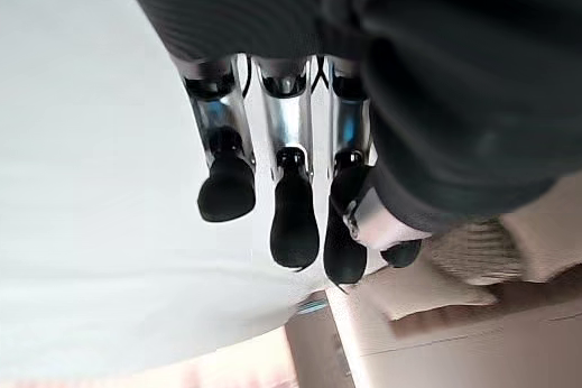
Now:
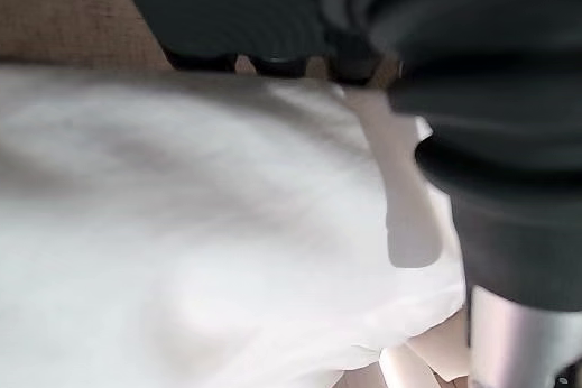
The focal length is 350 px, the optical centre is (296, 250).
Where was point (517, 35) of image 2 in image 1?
on the gripper
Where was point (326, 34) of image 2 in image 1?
on the gripper
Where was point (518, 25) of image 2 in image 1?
on the gripper
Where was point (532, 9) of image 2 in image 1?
on the gripper
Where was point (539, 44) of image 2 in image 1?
on the gripper
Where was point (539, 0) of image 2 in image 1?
on the gripper
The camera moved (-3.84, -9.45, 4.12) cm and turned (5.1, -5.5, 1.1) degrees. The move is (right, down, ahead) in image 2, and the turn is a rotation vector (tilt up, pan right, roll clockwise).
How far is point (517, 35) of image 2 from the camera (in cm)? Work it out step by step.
In image 1: it moves with the camera, so can't triangulate
Depth ≈ 6.0 cm
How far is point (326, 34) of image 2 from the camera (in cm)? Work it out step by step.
In image 1: it moves with the camera, so can't triangulate
Depth ≈ 8.4 cm
